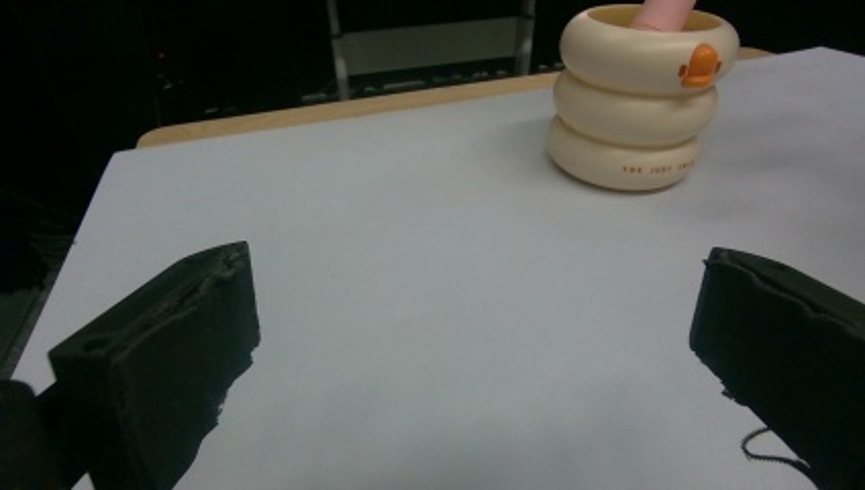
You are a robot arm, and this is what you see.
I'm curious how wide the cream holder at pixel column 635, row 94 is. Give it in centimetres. 9.7 centimetres
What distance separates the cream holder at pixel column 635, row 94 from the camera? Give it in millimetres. 256 millimetres
